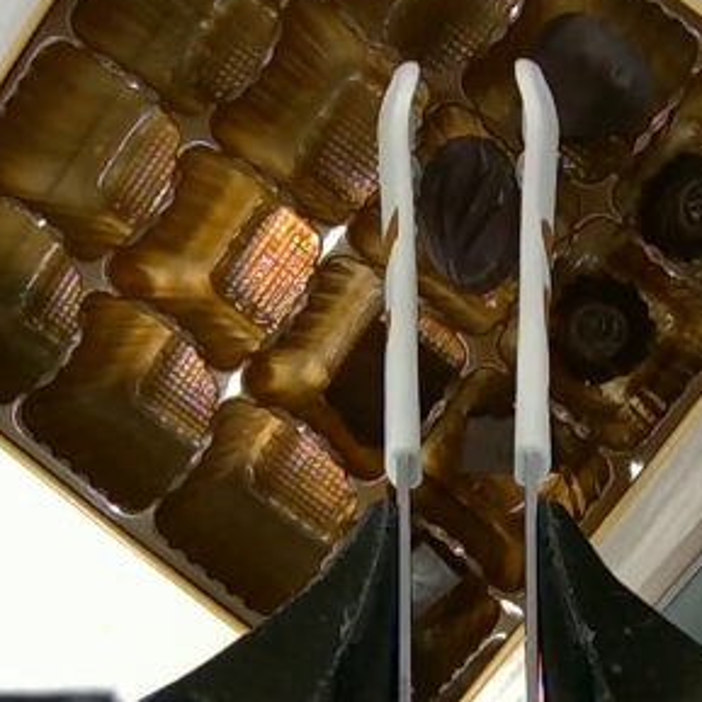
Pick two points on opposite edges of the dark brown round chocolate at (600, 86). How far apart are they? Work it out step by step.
Real size: about 3.1 cm
Edge pixels: (572, 13), (619, 133)
Size in pixels = sqrt((619 - 572)^2 + (133 - 13)^2) = 129 px
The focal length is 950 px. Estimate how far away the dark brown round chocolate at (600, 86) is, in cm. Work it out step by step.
Depth = focal length * real size / size in pixels = 950 * 3.1 / 129 = 22.8 cm
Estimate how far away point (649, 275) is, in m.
0.236
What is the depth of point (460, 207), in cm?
21.0
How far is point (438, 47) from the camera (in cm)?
24.4
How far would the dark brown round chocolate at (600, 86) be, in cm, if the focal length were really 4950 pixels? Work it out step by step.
Depth = focal length * real size / size in pixels = 4950 * 3.1 / 129 = 119.0 cm
